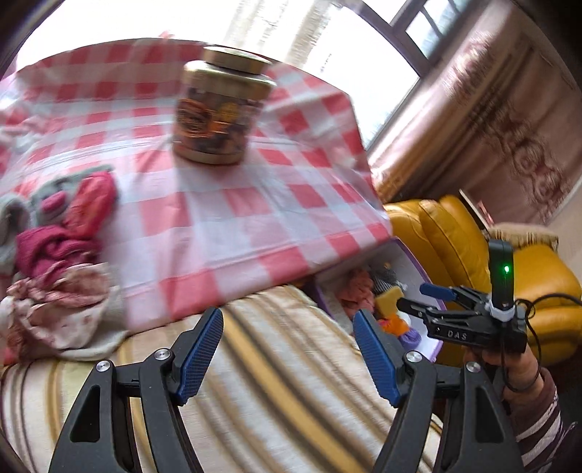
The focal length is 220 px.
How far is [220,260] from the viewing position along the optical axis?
0.723ft

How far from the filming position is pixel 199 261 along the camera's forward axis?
20.9 cm

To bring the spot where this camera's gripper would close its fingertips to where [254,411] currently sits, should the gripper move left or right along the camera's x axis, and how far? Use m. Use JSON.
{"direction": "left", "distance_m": 0.019}

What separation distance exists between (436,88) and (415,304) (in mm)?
1242

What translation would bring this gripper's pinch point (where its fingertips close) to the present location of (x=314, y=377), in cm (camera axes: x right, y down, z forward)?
(1.9, 5.1, 0.4)

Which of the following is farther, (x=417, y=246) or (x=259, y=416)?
(x=417, y=246)

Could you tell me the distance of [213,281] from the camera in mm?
204

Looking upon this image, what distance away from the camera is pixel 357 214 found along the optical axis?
0.39 m

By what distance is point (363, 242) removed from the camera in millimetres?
348

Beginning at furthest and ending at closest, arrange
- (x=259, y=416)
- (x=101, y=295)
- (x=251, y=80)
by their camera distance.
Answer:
1. (x=251, y=80)
2. (x=101, y=295)
3. (x=259, y=416)

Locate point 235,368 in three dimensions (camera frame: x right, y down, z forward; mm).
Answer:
(-33, 75, 127)

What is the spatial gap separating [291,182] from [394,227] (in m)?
0.54

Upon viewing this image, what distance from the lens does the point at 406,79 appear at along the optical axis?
1.02 metres

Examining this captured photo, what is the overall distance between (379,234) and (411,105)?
1.36 meters

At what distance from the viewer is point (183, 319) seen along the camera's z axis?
0.17 meters

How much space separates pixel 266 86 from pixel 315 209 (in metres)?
0.20

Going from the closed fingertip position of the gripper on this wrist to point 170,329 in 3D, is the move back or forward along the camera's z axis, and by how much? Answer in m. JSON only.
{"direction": "forward", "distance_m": 0.025}

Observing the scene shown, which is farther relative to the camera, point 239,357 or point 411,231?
point 411,231

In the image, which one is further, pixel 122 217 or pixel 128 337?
pixel 122 217

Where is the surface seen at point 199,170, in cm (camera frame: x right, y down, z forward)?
(-12.5, -11.5, 29.0)

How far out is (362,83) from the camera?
1.01 meters

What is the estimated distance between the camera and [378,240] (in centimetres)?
37.6

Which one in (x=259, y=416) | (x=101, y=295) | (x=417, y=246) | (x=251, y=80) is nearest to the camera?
(x=259, y=416)

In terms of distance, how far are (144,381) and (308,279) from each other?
24.8cm

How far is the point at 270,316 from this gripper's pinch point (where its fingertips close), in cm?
5.3

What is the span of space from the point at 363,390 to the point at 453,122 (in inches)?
60.73

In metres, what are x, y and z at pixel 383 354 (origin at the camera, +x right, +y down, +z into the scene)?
(0.037, 0.040, 0.074)
